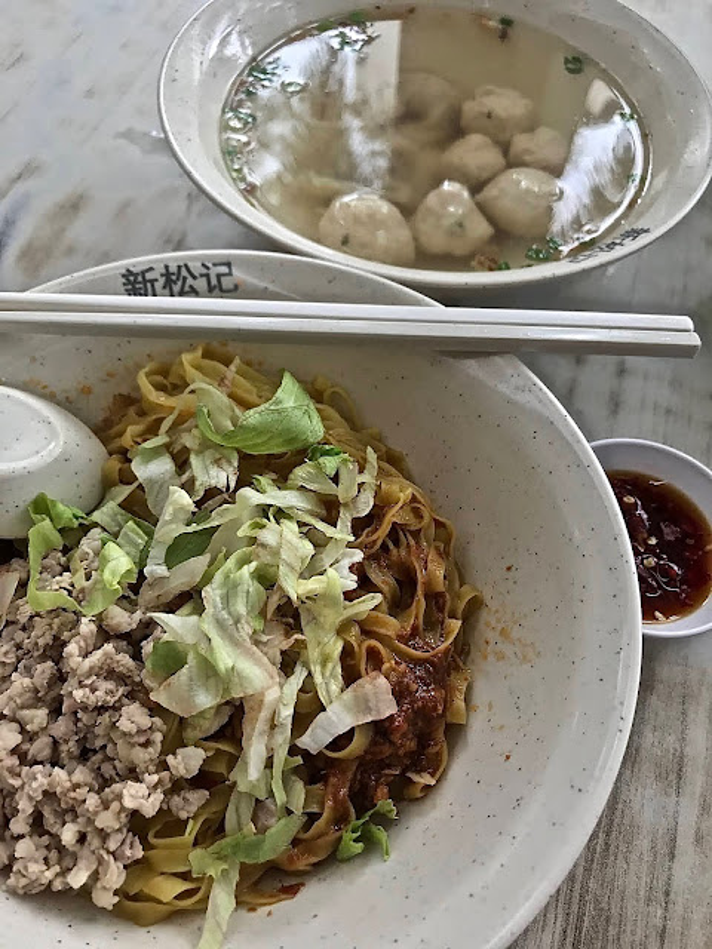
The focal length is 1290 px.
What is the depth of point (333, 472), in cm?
31.2
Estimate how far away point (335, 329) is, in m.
0.315
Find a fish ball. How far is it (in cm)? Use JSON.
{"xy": [368, 229], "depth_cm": 38.6}
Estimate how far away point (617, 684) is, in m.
0.278
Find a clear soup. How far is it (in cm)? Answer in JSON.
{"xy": [436, 141], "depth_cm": 42.6}
